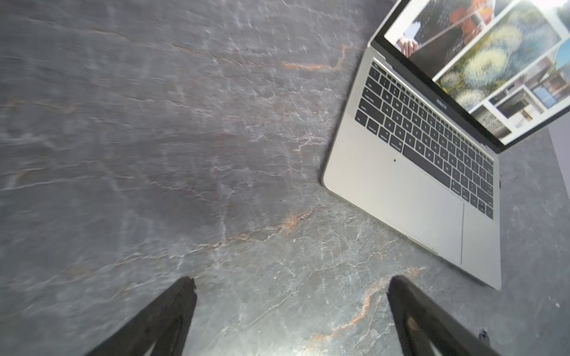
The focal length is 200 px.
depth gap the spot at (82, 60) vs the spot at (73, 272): 2.7 centimeters
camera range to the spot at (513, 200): 36.2 centimeters
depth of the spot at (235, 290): 16.6 centimeters
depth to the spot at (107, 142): 15.5 centimeters
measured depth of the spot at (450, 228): 27.1 centimeters
